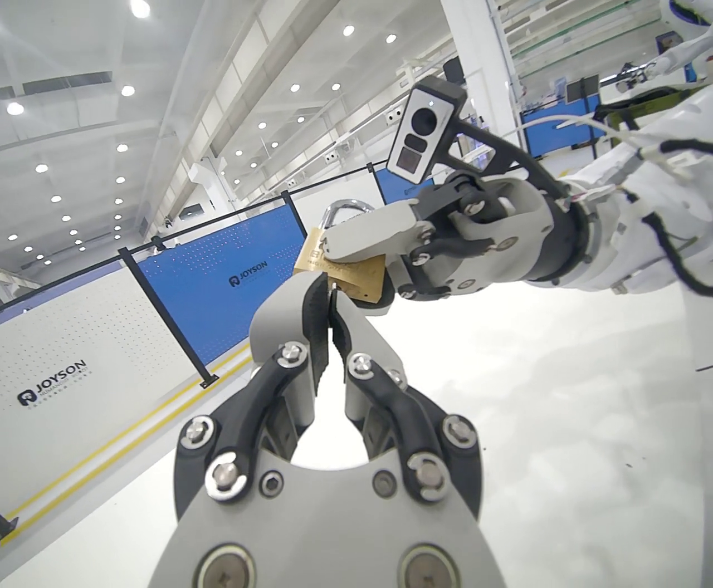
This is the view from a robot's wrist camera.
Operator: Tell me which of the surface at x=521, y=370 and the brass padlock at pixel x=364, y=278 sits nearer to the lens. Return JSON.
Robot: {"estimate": "brass padlock at pixel x=364, y=278"}
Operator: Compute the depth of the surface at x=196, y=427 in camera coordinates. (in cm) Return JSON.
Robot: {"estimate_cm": 7.0}
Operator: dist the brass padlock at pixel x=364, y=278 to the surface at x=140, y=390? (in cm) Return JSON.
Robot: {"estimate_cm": 223.7}
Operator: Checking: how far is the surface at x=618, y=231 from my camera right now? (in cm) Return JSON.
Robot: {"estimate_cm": 15.5}
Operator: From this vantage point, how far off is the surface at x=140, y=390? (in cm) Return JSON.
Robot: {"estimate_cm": 177.9}
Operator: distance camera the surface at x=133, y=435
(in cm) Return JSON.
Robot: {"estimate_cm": 169.2}
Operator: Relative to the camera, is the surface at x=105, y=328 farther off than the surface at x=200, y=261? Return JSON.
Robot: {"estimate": false}
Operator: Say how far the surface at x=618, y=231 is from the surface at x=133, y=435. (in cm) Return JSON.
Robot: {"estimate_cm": 237.6}
